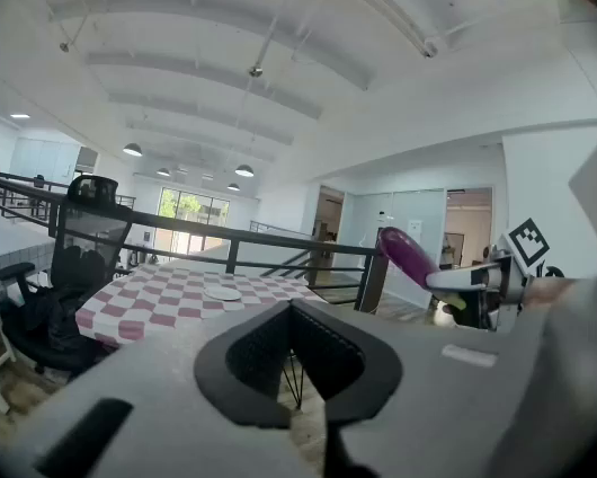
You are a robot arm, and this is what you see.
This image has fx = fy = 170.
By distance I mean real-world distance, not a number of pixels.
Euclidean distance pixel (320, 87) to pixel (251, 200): 4639 mm.
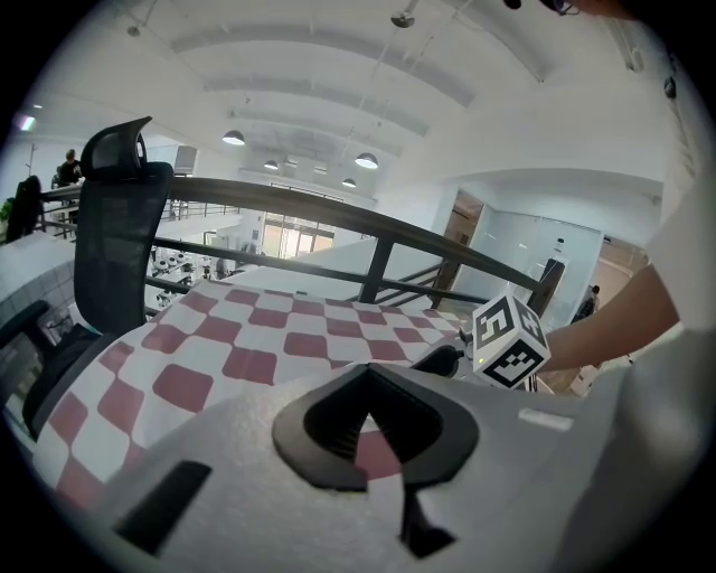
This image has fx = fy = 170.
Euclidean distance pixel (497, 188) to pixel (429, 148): 1704 mm.
